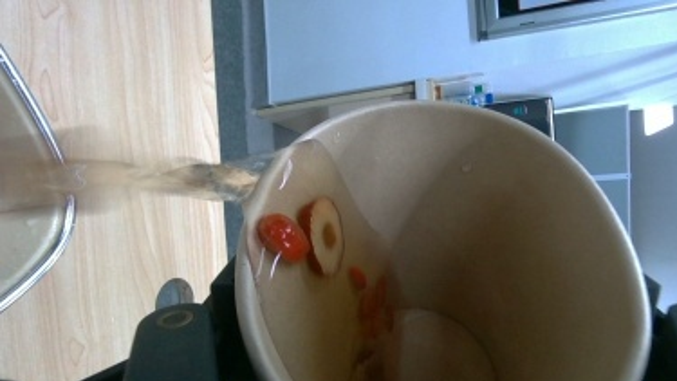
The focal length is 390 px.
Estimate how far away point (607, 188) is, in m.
1.965
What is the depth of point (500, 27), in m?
1.347
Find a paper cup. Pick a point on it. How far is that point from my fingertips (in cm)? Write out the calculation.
Where the fingertips would meet: pixel (412, 246), depth ≈ 11.2 cm
Paper cup: pixel (504, 251), depth ≈ 11.4 cm
Ahead = object depth − fingertip depth = 11.4 − 11.2 = 0.2 cm
Right of the fingertips ≈ 2.7 cm
Down from the fingertips ≈ 0.2 cm
Distance = √(ahead² + right² + down²) = √(0.2² + 2.7² + 0.2²) = 2.7 cm
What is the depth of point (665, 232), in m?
2.078
